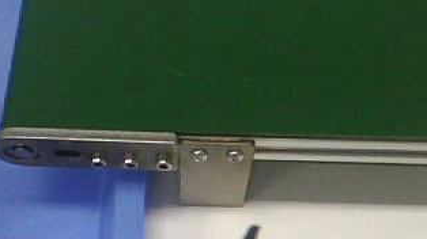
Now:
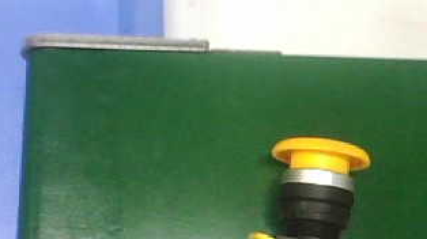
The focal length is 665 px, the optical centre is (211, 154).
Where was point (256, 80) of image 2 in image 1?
out of view
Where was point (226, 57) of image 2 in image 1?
out of view
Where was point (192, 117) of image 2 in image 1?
out of view
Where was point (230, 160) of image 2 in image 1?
out of view
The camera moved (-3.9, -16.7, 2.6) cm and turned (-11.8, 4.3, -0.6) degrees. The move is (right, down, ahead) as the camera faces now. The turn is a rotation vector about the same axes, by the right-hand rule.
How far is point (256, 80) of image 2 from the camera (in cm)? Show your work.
In image 1: out of view, so can't triangulate
Estimated depth: about 28.9 cm
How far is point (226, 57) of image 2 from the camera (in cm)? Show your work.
In image 1: out of view, so can't triangulate
Estimated depth: about 29.0 cm
